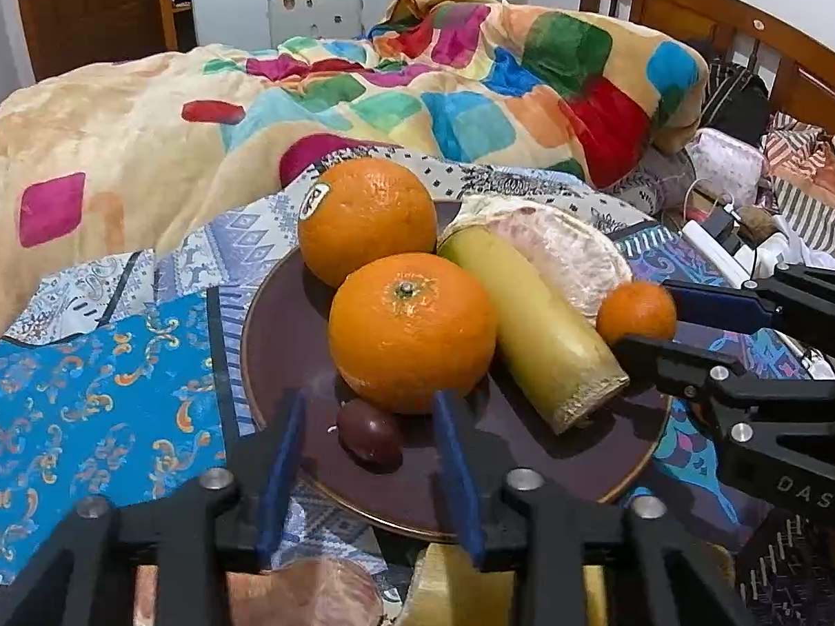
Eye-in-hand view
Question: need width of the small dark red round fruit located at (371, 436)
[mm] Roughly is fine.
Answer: 26

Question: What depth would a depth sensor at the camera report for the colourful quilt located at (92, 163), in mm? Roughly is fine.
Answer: 388

